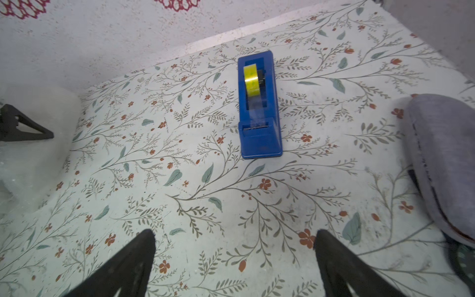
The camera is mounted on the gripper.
EE-frame vertical error the blue plastic tape dispenser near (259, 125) = 0.7 inches up
L/R of the yellow tape roll w.r.t. gripper = right
the yellow tape roll depth along approach from the jaw tips = 7.3 inches
the blue plastic tape dispenser distance from lens = 8.0 inches
lateral move to align with the blue plastic tape dispenser = 1.1 inches to the right
